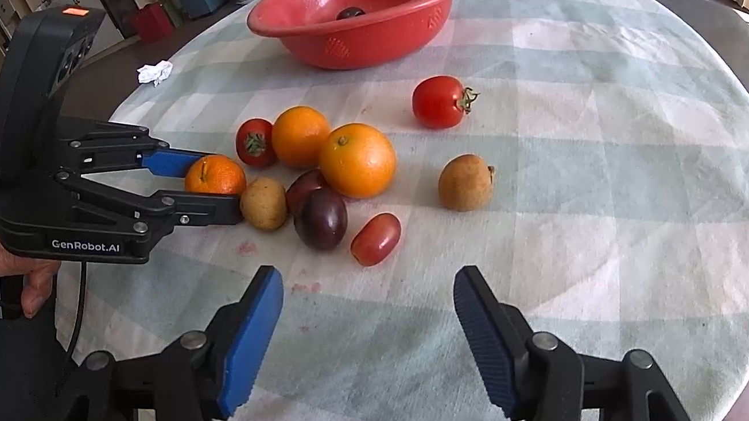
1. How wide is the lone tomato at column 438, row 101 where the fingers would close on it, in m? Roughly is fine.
0.03 m
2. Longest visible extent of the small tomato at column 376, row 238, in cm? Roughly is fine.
3 cm
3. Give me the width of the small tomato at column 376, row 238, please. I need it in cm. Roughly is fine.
2 cm
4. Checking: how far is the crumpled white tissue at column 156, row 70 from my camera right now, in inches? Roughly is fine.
15 in
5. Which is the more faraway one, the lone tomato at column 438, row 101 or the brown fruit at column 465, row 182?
the lone tomato
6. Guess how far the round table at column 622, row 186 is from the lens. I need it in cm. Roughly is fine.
15 cm
